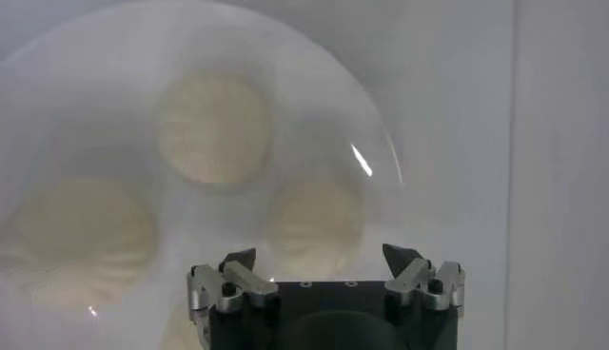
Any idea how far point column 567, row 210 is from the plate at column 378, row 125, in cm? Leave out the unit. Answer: 28.6
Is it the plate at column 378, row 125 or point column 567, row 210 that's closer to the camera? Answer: plate at column 378, row 125
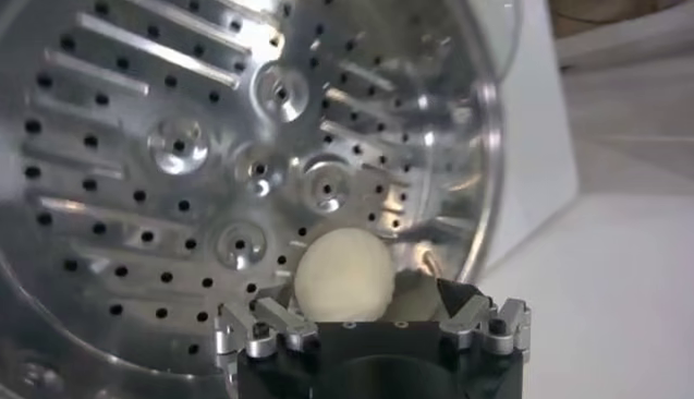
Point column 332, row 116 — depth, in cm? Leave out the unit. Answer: 26.0
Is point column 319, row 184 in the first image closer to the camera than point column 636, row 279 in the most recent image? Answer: Yes.
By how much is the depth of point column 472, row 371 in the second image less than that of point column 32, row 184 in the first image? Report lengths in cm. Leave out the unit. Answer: 5.9
